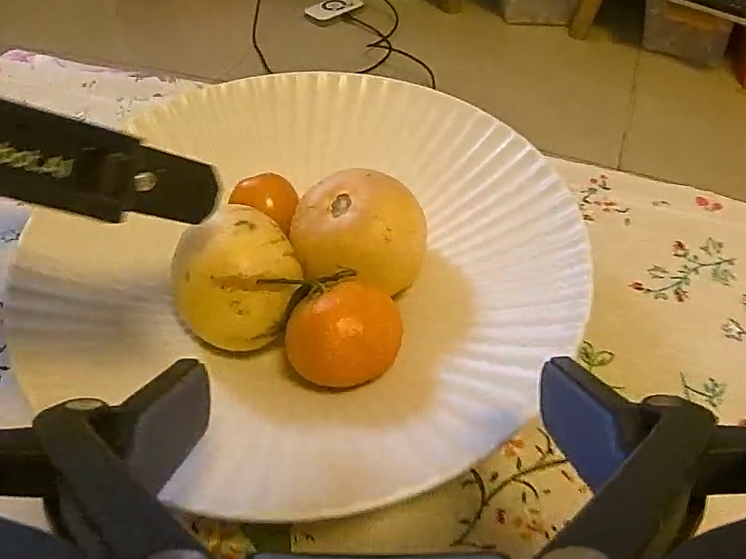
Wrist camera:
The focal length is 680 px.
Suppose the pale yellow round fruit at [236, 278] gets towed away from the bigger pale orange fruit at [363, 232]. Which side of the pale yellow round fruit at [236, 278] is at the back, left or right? Right.
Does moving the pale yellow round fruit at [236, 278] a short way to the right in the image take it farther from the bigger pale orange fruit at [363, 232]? No.
